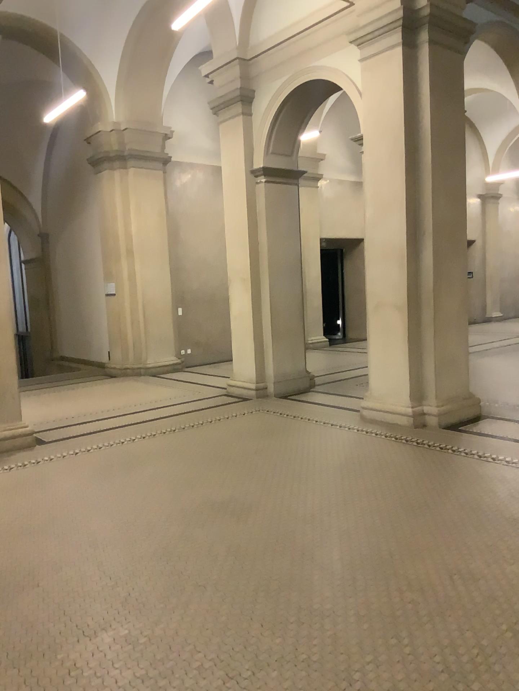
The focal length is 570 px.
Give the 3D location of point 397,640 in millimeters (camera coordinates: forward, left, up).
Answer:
(2492, -603, -1312)

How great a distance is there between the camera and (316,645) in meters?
2.49

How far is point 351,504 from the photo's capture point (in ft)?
13.1

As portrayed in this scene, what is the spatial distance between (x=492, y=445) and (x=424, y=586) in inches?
95.9

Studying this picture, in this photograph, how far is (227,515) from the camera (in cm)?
392

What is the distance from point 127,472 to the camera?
4.89 meters

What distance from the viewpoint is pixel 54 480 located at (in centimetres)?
479

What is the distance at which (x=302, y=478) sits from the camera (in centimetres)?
457

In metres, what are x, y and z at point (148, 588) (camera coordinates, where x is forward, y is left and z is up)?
(3.03, 0.58, -1.33)

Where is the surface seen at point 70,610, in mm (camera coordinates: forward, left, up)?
(2867, 939, -1361)

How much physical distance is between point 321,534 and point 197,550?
77 centimetres

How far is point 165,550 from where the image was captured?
3.45 meters

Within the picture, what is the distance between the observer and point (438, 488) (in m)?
4.20

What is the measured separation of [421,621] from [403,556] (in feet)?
1.98

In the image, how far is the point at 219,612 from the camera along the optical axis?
2773 mm
